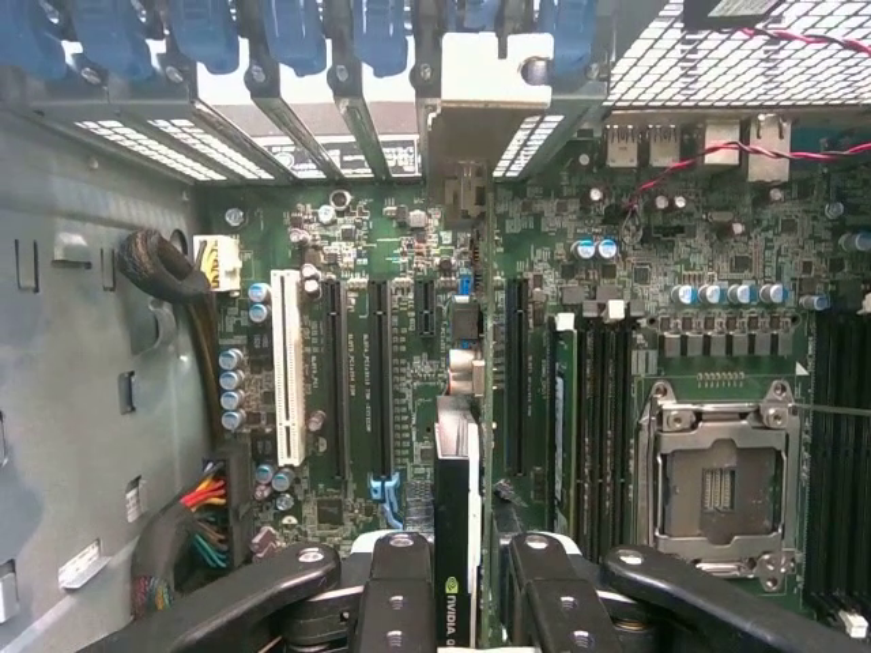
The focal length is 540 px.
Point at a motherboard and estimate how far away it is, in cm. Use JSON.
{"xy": [643, 325], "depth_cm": 24.4}
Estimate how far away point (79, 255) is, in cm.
16.1
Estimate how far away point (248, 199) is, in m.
0.239
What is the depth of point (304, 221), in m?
0.240
